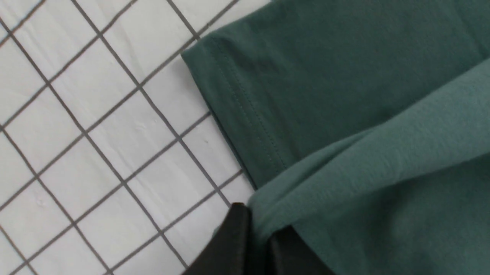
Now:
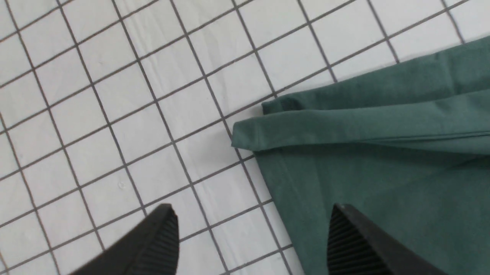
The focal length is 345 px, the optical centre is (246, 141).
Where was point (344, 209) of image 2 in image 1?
on the gripper
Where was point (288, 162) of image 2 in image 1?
[235, 125]
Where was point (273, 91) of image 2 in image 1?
[194, 33]
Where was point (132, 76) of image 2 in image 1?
[10, 57]
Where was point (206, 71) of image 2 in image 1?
[99, 27]
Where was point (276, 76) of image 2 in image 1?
[191, 10]
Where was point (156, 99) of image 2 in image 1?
[48, 81]
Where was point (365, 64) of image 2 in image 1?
out of view
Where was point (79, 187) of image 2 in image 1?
out of view
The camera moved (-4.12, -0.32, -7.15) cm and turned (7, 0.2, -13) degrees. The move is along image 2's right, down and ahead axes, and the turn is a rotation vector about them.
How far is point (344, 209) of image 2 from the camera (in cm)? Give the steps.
Match in image 1: it moves with the camera, so can't triangulate
Depth: about 10.9 cm
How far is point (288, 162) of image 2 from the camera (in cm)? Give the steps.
Match in image 1: (235, 125)
Lens distortion: small
With the camera's turn undone = (235, 125) rotated by (-7, -0.2, 13) degrees = (233, 165)
Shift in x = 233 - 288 = -55 px
Pixels from centre = 233 - 246 = -13 px
Depth = (focal length * move right - pixels from centre * move ahead) / shift = (345 * (-4.12) - (-13) * (-7.15)) / (-55) = (-1421.4 - 92.95) / (-55) = -1514.35 / (-55) = 27.5 cm
